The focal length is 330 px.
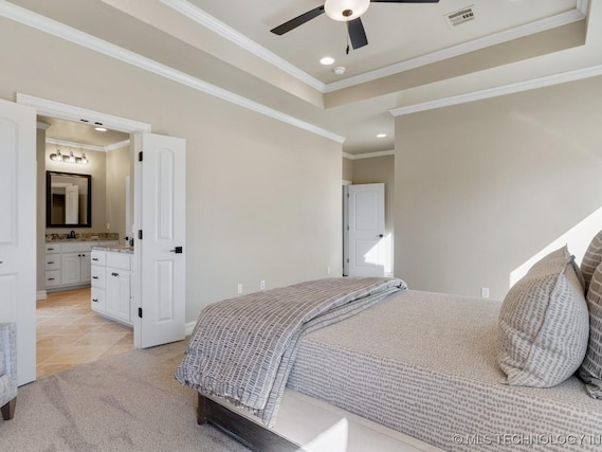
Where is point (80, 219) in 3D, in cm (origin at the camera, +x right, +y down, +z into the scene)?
(-423, -12, 647)

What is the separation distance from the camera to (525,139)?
11.9 ft

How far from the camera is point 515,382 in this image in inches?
41.0

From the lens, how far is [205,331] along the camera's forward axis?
176cm

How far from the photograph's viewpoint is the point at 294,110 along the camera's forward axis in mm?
4494

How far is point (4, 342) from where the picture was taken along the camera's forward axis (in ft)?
6.45

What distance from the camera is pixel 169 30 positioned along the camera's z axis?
2.73 meters

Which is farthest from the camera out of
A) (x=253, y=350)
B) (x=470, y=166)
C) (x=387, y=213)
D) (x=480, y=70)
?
(x=387, y=213)

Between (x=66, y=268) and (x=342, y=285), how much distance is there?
5.53m

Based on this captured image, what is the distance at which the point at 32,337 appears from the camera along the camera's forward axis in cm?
248

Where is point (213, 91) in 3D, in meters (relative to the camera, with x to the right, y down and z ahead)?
(-0.99, -1.52, 3.78)

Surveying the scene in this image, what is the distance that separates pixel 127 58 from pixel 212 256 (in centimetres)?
210

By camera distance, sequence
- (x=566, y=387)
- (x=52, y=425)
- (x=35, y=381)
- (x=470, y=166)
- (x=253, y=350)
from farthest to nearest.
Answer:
(x=470, y=166), (x=35, y=381), (x=52, y=425), (x=253, y=350), (x=566, y=387)

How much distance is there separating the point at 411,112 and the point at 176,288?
142 inches

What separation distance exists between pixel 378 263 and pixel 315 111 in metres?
3.53

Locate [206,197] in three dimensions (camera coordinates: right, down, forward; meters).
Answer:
(-1.06, -0.32, 3.76)

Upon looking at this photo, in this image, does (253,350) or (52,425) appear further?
(52,425)

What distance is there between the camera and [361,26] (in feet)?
8.11

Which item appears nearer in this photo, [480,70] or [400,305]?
[400,305]

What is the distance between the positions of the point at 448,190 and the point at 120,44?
12.4 feet

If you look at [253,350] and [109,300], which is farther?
[109,300]

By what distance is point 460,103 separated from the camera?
4.02m

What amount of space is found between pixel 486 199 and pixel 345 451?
3.47 meters
